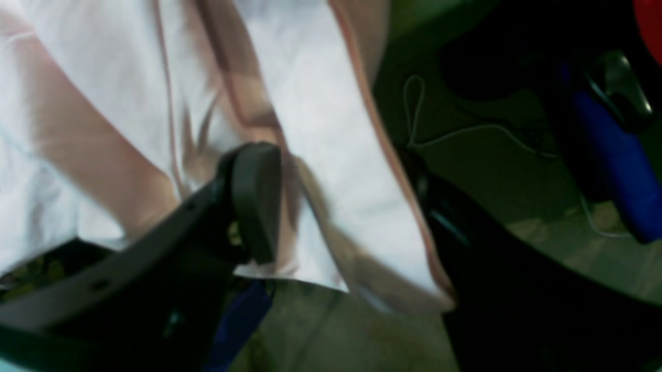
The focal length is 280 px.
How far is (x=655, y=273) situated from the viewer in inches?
24.82

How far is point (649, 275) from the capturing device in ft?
2.084

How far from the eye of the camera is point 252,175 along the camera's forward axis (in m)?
0.083

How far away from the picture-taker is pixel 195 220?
0.237 ft

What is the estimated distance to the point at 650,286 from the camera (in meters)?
0.638

